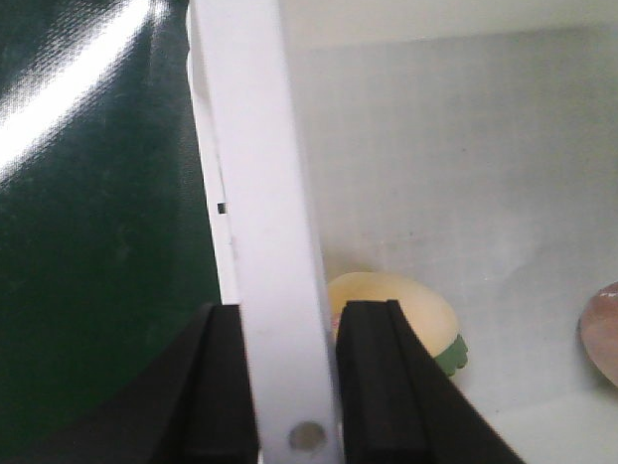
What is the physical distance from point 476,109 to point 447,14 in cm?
6.7

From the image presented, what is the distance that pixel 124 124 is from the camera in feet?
1.119

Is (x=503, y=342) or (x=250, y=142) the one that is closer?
(x=250, y=142)

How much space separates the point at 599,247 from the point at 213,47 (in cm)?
35.6

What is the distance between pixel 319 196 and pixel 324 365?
24.3 centimetres

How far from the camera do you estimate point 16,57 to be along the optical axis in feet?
1.093

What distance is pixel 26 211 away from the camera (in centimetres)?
32.9

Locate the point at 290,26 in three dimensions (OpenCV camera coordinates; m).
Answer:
(-0.011, -0.122, 0.285)

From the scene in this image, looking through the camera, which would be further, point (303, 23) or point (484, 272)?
point (484, 272)

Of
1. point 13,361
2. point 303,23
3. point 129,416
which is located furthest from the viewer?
point 13,361

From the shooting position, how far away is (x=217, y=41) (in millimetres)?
83

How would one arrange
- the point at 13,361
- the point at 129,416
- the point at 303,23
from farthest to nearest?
the point at 13,361
the point at 303,23
the point at 129,416

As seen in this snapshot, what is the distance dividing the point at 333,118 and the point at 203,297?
0.153 metres

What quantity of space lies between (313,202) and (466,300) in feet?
0.408

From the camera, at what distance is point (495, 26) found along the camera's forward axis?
331 mm

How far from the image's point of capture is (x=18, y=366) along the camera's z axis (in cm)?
32.3

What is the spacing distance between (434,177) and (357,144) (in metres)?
0.059

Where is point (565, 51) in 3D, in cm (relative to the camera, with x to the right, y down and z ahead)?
(18.2, -12.9, 34.8)

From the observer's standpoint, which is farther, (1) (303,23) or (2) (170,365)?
(1) (303,23)

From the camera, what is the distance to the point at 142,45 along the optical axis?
34.4 centimetres

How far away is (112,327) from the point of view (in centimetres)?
33.4

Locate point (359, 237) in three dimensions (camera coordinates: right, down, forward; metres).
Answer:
(0.033, 0.004, 0.326)

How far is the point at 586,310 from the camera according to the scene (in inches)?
13.58
